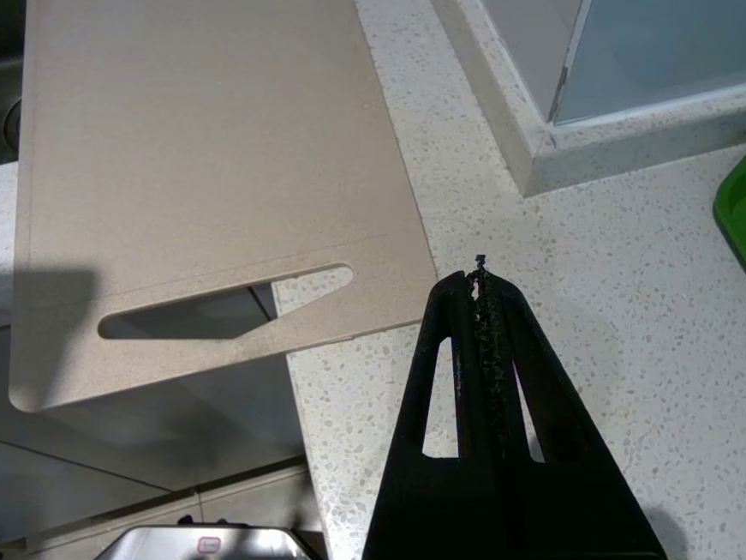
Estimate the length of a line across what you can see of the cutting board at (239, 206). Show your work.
Physical size: about 24.1 cm
Edge pixels: (17, 206), (416, 206)
Size in pixels = 416 - 17 = 399 px
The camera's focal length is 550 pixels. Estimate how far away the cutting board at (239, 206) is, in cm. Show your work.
Distance from the camera = focal length * physical size / size in pixels = 550 * 24.1 / 399 = 33.2 cm
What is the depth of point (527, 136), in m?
0.324
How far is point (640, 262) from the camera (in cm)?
33.5
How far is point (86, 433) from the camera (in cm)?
60.5
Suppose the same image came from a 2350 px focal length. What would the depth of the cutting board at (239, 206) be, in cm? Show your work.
Distance from the camera = focal length * physical size / size in pixels = 2350 * 24.1 / 399 = 141.9 cm
